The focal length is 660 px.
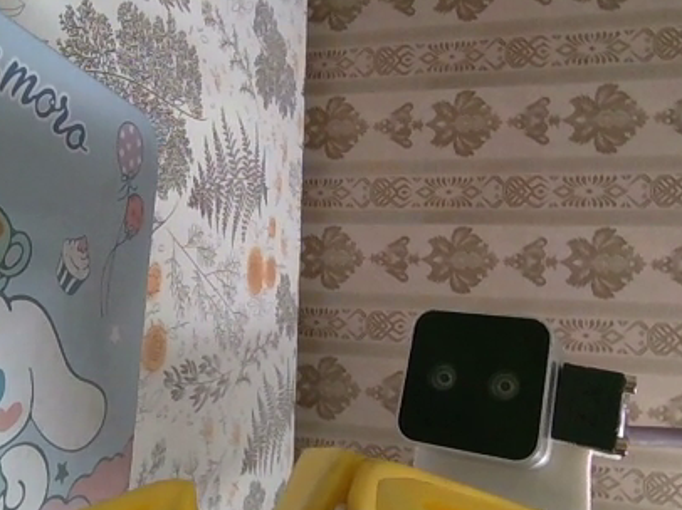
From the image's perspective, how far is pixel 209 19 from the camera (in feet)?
1.416

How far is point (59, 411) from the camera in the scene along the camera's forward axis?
0.162 meters

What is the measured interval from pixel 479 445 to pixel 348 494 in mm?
90

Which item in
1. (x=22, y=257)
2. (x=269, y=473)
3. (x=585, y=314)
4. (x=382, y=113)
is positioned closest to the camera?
(x=22, y=257)

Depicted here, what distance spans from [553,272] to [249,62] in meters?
0.360

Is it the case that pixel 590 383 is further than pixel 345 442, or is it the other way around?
pixel 345 442

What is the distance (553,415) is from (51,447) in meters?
0.137

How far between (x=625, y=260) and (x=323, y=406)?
33.4cm

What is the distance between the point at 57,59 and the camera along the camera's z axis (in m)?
0.158

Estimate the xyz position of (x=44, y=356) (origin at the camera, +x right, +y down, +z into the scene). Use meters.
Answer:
(-0.073, 0.025, 0.155)

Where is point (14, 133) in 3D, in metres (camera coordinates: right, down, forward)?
(-0.074, -0.028, 0.143)

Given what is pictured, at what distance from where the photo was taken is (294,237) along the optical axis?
2.119 ft

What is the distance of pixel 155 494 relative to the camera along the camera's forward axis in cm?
8.2

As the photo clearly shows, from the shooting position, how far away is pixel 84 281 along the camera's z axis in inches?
6.75

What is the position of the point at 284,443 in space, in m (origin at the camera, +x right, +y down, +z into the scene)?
(-0.055, 0.183, 0.628)

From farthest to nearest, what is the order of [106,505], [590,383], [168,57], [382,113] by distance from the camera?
1. [382,113]
2. [168,57]
3. [590,383]
4. [106,505]

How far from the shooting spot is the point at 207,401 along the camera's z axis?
17.44 inches

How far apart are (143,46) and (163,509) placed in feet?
1.044

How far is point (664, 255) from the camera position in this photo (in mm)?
646

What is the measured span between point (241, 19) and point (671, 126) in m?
0.421

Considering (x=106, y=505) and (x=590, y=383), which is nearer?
(x=106, y=505)

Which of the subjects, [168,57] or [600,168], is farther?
[600,168]

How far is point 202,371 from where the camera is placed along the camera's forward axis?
17.02 inches
